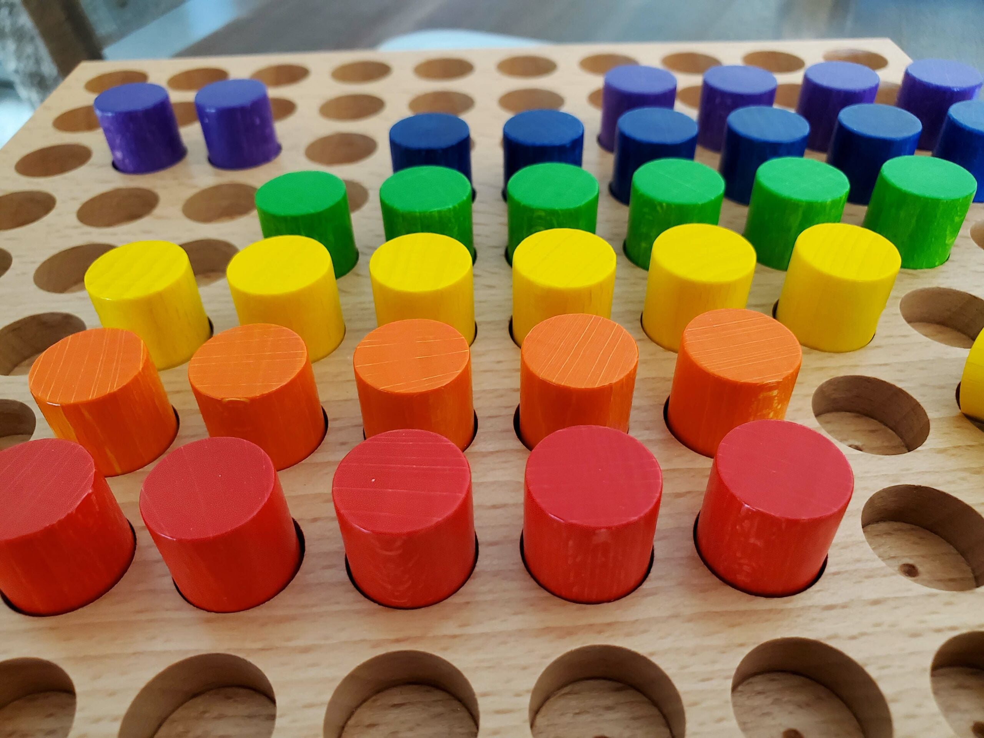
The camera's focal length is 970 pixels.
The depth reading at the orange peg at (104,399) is 17.2 cm.
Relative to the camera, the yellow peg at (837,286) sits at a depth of 19.0 cm.
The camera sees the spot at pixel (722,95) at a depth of 25.5 cm.
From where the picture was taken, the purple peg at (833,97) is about 25.2 cm away.
